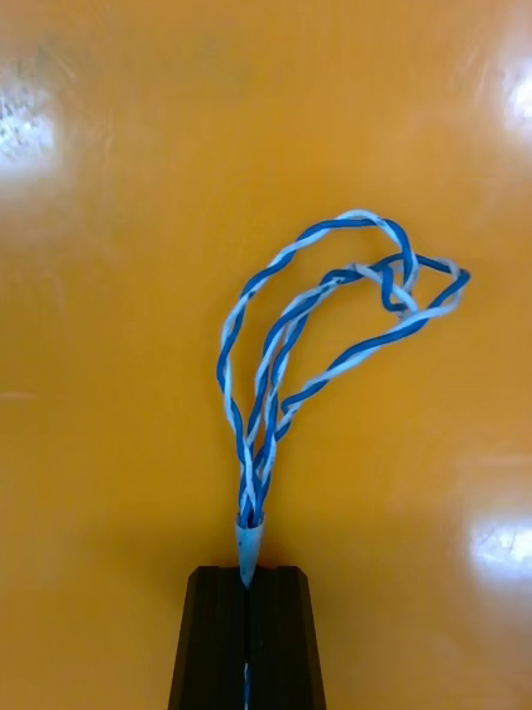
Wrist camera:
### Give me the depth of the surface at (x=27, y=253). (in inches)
3.3 inches

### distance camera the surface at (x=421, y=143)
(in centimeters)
7.7 centimeters

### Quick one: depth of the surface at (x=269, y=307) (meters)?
0.086 meters

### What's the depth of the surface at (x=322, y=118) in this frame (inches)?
3.0 inches

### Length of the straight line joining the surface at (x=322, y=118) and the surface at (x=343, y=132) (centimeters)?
0.4 centimeters

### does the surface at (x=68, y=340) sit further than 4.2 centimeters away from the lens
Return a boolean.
true

